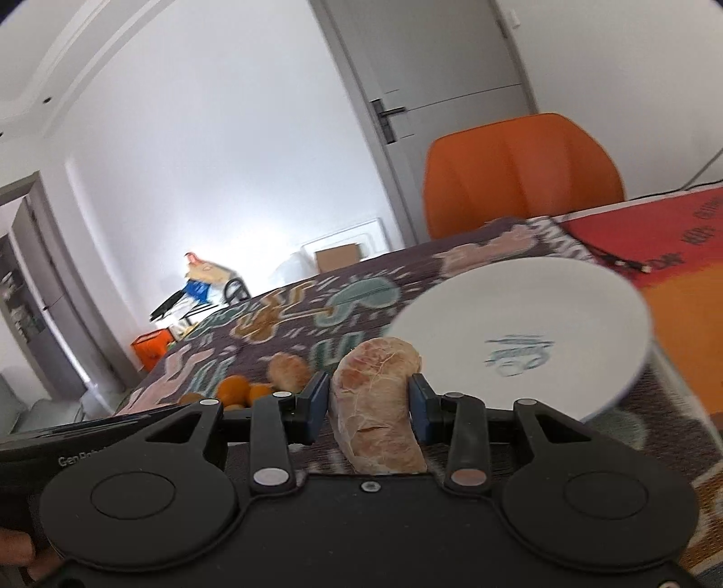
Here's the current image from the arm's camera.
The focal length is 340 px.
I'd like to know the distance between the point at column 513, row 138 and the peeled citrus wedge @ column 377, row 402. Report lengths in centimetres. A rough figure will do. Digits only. 78
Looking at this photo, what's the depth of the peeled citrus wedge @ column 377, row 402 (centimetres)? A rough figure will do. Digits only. 12
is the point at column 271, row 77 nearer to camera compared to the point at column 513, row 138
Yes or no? no
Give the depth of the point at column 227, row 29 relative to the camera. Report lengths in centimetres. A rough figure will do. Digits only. 128
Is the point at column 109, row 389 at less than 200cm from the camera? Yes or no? no
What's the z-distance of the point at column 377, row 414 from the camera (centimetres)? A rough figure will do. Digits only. 11
